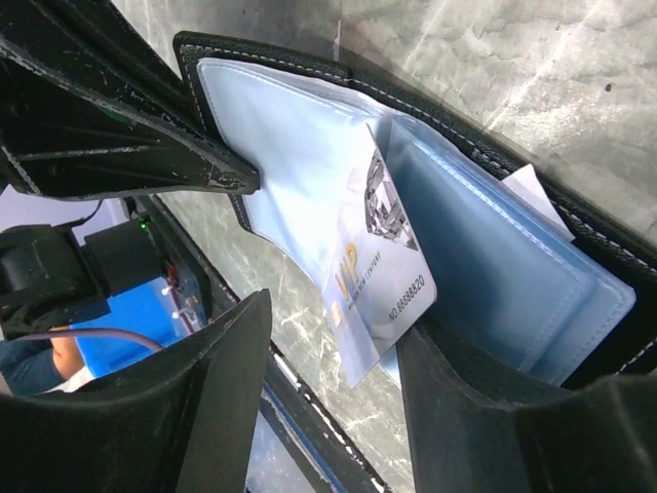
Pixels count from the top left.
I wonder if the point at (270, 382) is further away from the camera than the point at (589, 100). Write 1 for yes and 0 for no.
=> 1
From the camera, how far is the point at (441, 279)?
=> around 118 mm
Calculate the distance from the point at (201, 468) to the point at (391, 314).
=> around 61 mm
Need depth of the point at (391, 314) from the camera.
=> around 122 mm
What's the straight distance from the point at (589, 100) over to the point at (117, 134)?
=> around 146 mm
